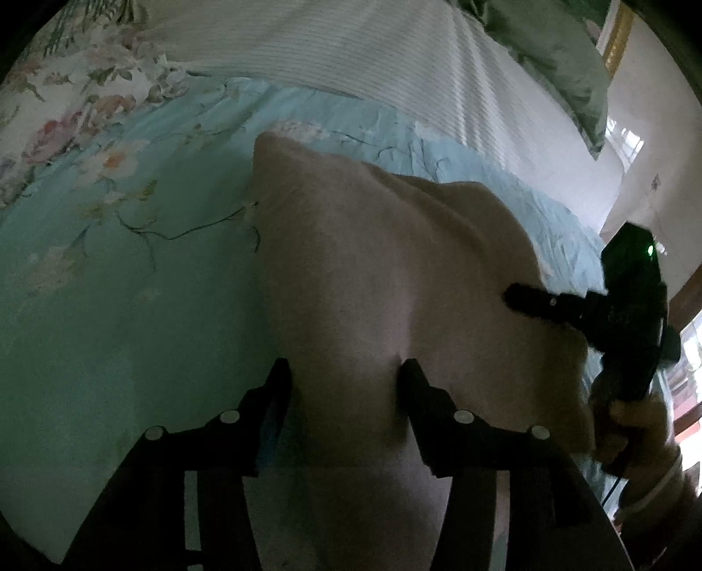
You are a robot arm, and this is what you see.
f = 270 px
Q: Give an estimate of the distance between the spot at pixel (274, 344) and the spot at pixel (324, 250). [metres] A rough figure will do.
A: 0.06 m
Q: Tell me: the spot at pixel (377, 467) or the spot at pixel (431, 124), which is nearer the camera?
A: the spot at pixel (377, 467)
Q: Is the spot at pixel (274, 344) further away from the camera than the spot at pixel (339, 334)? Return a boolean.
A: true
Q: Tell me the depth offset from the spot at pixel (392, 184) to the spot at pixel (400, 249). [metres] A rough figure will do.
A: -0.05 m
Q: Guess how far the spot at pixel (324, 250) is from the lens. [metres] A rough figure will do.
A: 0.14 m
